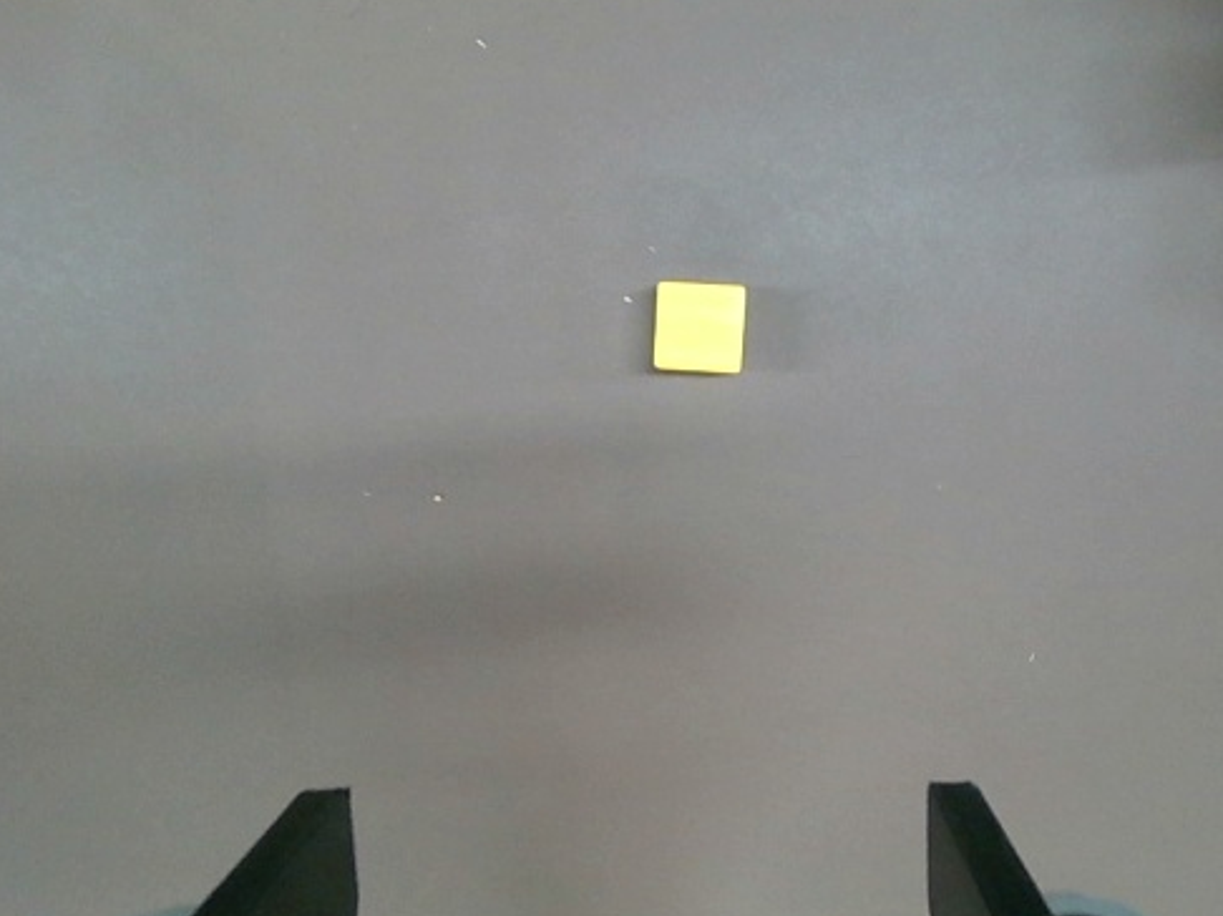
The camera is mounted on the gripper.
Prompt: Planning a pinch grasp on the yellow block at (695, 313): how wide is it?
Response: 5.0 centimeters wide.

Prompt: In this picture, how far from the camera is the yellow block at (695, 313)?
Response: 54.9 centimeters from the camera.

